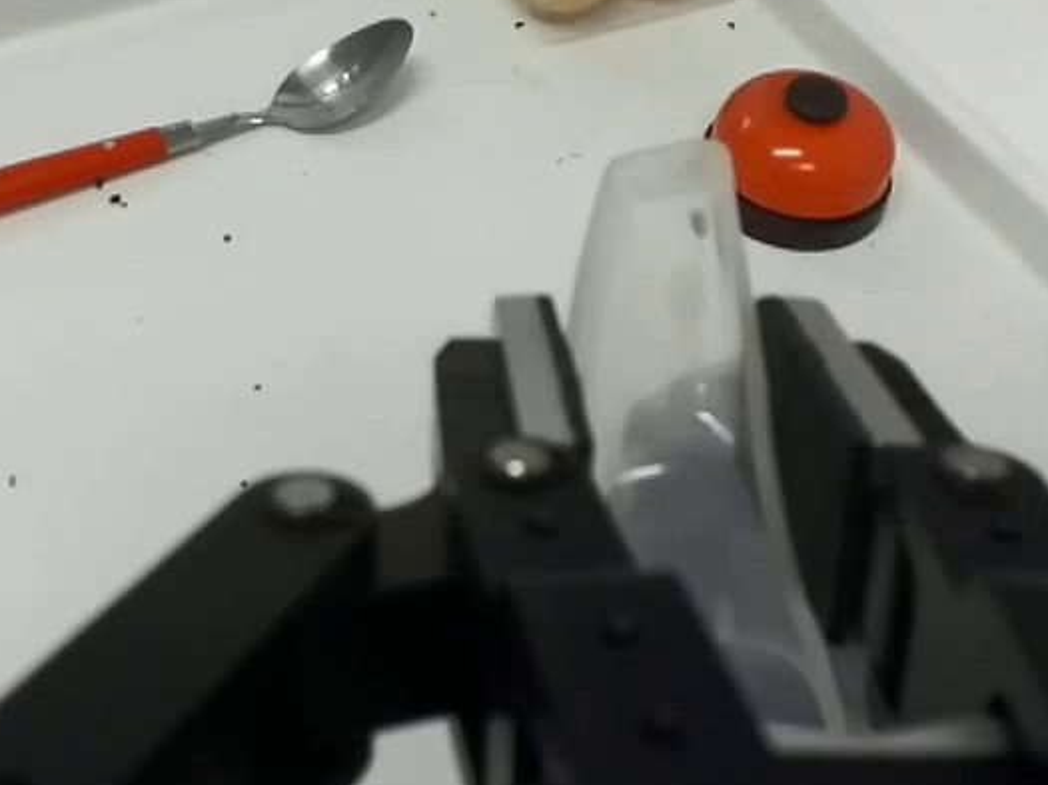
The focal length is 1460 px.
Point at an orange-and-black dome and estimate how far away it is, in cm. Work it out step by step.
Position in the image: (805, 150)
Endpoints: (775, 70), (844, 245)
Apparent size = sqrt((844 - 775)^2 + (245 - 70)^2) = 188 px
Actual size ≈ 6.7 cm
Distance = focal length * actual size / apparent size = 1460 * 6.7 / 188 = 52.0 cm
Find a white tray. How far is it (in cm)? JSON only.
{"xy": [64, 358], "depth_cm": 49.9}
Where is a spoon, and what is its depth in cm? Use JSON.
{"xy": [336, 80], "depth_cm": 56.6}
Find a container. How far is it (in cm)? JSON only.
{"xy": [671, 278], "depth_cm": 18.9}
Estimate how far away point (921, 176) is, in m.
0.554
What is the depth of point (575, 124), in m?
0.573
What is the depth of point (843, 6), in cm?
59.7
